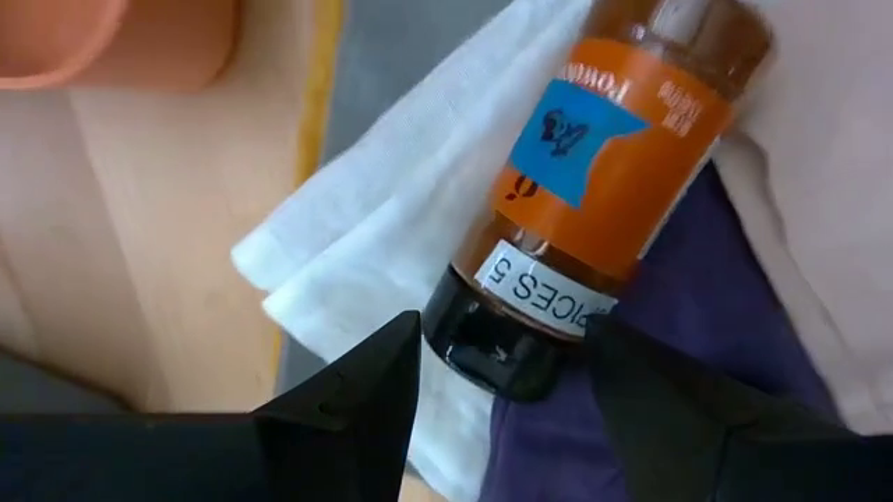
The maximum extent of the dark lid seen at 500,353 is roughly 3.9 centimetres.
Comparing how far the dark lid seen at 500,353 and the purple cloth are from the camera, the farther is the purple cloth.
